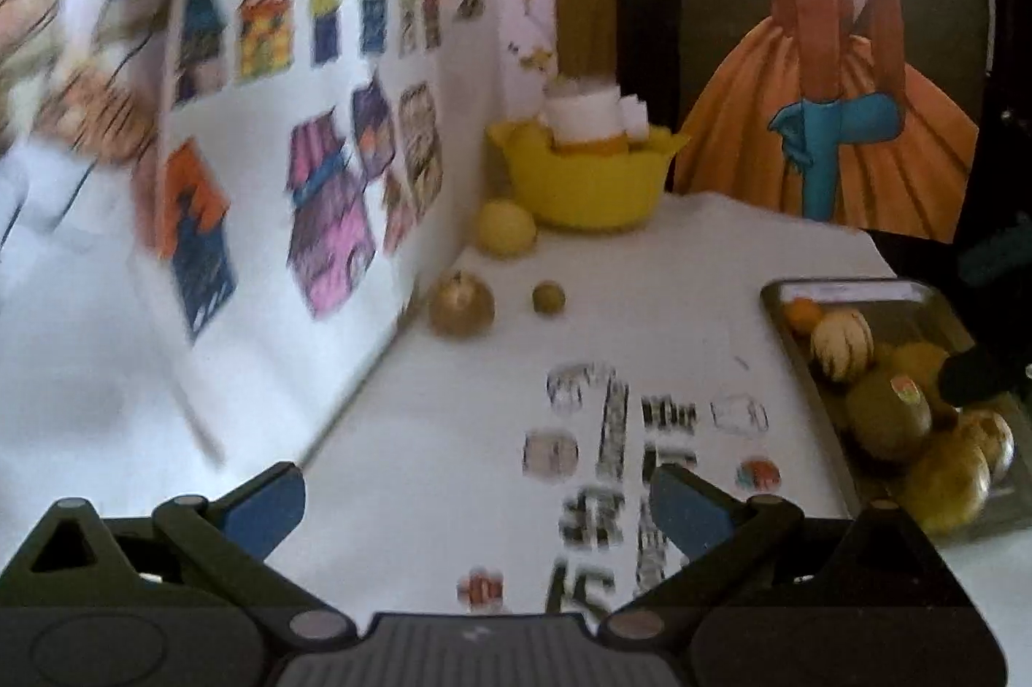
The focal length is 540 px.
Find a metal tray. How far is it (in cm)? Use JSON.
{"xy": [903, 313], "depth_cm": 39.1}
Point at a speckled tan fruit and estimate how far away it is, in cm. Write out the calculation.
Position in the image: (462, 309)
Endpoints: (461, 270), (461, 338)
Size in the image = 338 - 270 = 68 px
Actual size ~ 5.2 cm
Depth = focal length * actual size / size in the image = 540 * 5.2 / 68 = 41.3 cm
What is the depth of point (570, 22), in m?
0.59
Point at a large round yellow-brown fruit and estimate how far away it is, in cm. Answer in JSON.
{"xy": [887, 408], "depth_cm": 25.9}
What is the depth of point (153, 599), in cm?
5.7
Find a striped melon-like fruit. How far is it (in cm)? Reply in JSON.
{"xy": [843, 339], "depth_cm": 32.2}
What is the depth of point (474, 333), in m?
0.42
